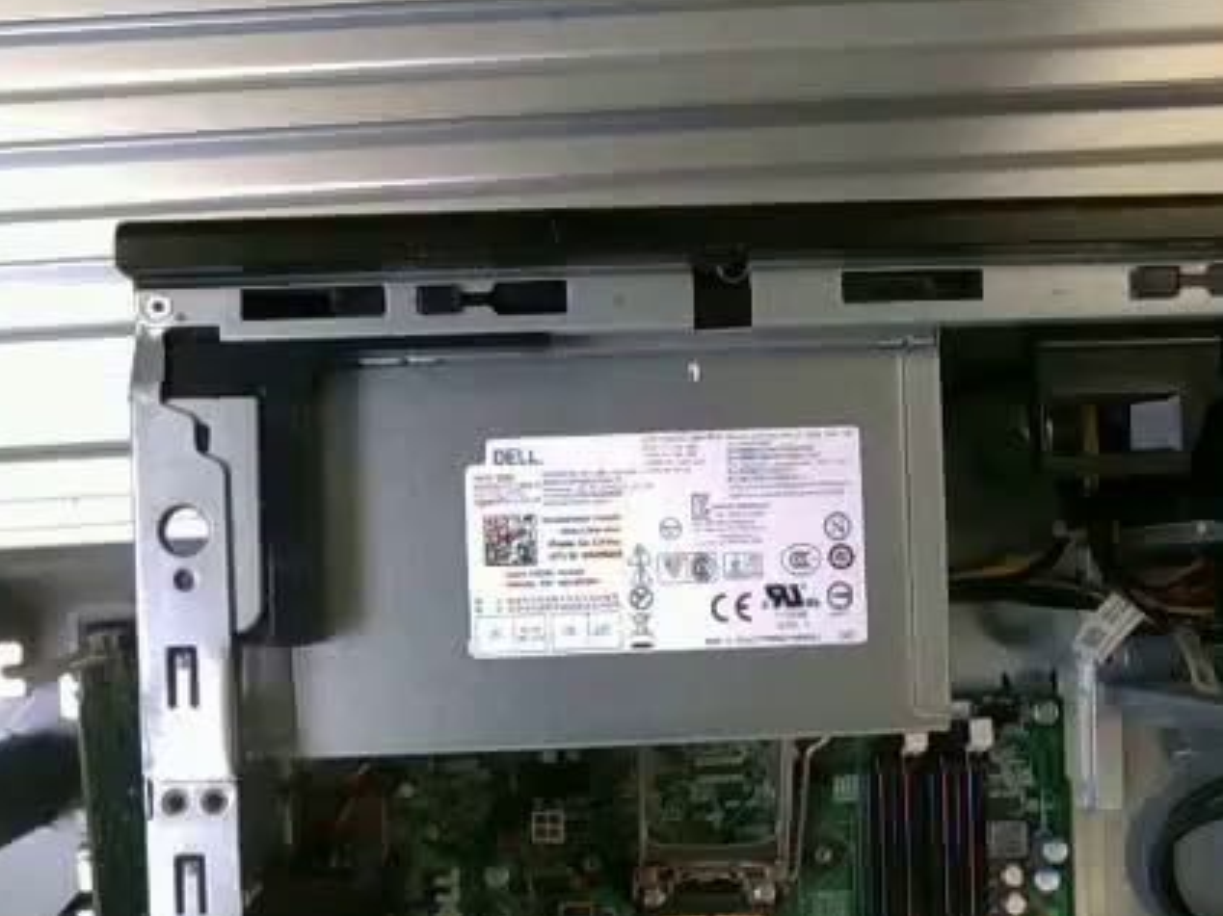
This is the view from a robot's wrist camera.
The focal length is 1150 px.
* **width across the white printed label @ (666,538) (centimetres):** 4.2
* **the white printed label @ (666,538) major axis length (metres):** 0.077
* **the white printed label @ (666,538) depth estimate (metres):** 0.224
